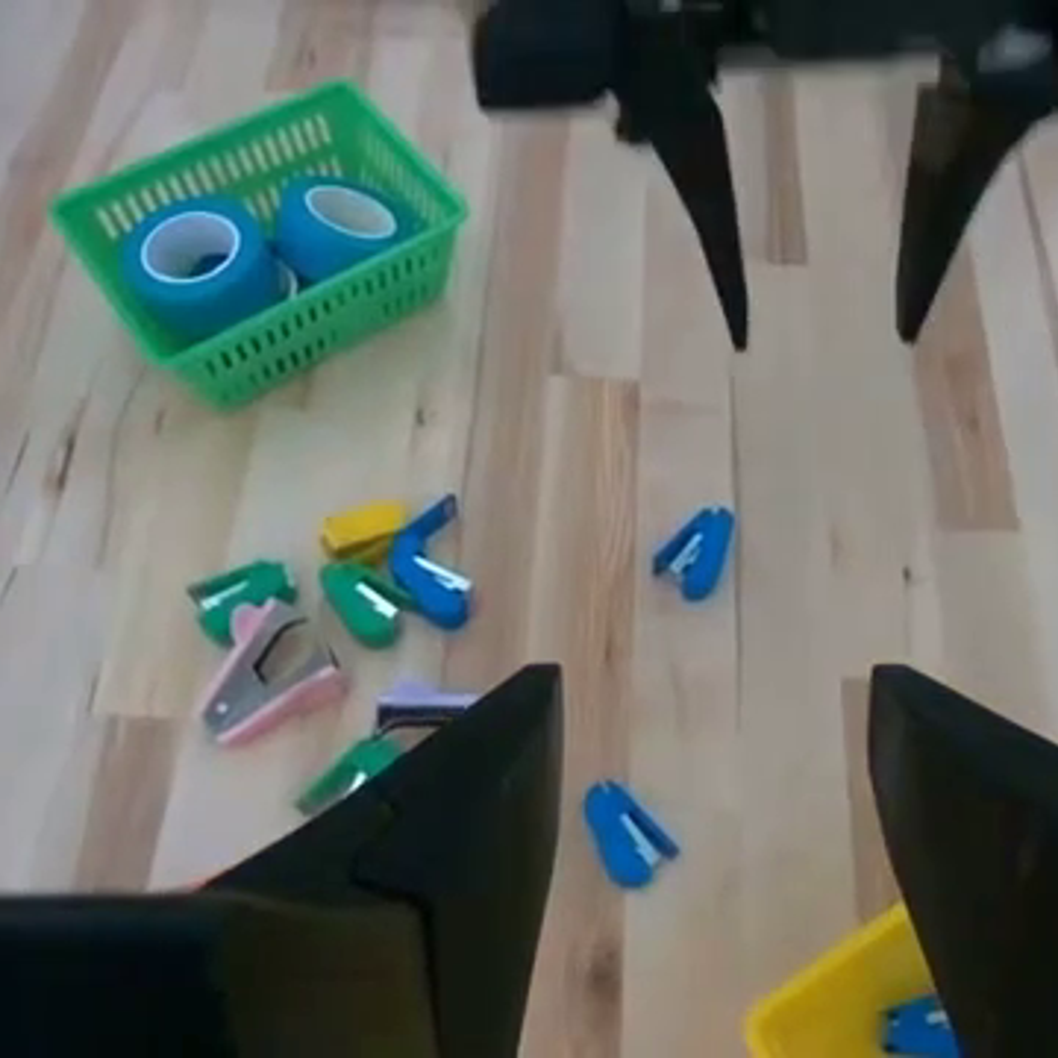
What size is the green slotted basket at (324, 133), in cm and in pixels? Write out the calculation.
Actual size ~ 15.1 cm
Opposite edges: (121, 316), (422, 156)
Size in pixels = sqrt((422 - 121)**2 + (316 - 156)**2) = 341 px
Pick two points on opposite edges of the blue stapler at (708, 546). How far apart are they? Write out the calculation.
Actual size ~ 3.5 cm
Opposite edges: (677, 578), (733, 522)
Size in pixels = sqrt((733 - 677)**2 + (578 - 522)**2) = 79 px
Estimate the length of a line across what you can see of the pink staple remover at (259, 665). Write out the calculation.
Actual size ~ 4.6 cm
Opposite edges: (236, 612), (283, 717)
Size in pixels = sqrt((283 - 236)**2 + (717 - 612)**2) = 115 px
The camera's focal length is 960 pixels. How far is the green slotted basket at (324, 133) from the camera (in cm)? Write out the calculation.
Distance = focal length * actual size / size in pixels = 960 * 15.1 / 341 = 42.5 cm
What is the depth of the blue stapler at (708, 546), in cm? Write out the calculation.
Distance = focal length * actual size / size in pixels = 960 * 3.5 / 79 = 42.5 cm
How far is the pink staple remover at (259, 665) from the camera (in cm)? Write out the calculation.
Distance = focal length * actual size / size in pixels = 960 * 4.6 / 115 = 38.4 cm
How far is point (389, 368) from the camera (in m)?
0.455
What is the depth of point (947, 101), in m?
0.253
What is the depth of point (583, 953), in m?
0.345
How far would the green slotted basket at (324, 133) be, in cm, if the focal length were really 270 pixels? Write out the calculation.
Distance = focal length * actual size / size in pixels = 270 * 15.1 / 341 = 12.0 cm
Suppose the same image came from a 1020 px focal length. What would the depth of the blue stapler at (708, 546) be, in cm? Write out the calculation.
Distance = focal length * actual size / size in pixels = 1020 * 3.5 / 79 = 45.2 cm
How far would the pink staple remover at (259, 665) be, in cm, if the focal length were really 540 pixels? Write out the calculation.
Distance = focal length * actual size / size in pixels = 540 * 4.6 / 115 = 21.6 cm
